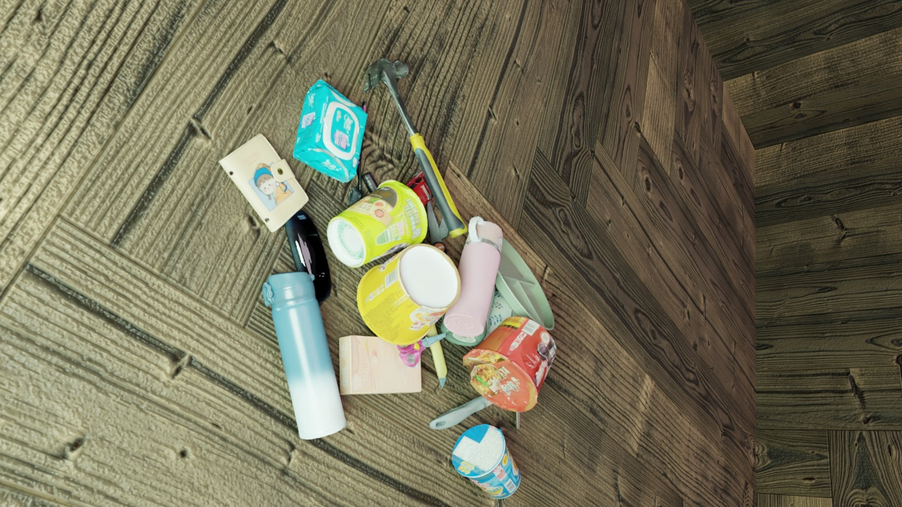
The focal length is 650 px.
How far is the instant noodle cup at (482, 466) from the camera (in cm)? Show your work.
Edges: (469, 428), (501, 499)
True size across the view ≈ 13.5 cm
Apparent size = √((501 − 469)² + (499 − 428)²) = 78 px
Distance = focal length × true size / apparent size = 650 × 13.5 / 78 = 112.5 cm
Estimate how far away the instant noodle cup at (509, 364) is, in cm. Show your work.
Edges: (479, 394), (549, 332)
True size across the view ≈ 15.7 cm
Apparent size = √((549 − 479)² + (394 − 332)²) = 94 px
Distance = focal length × true size / apparent size = 650 × 15.7 / 94 = 108.6 cm
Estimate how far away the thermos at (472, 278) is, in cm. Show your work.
Edges: (491, 222), (459, 338)
True size across the view ≈ 19.8 cm
Apparent size = √((491 − 459)² + (338 − 222)²) = 120 px
Distance = focal length × true size / apparent size = 650 × 19.8 / 120 = 107.2 cm
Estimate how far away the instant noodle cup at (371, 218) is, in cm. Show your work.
Edges: (328, 241), (423, 203)
True size across the view ≈ 15.4 cm
Apparent size = √((423 − 328)² + (241 − 203)²) = 102 px
Distance = focal length × true size / apparent size = 650 × 15.4 / 102 = 98.1 cm
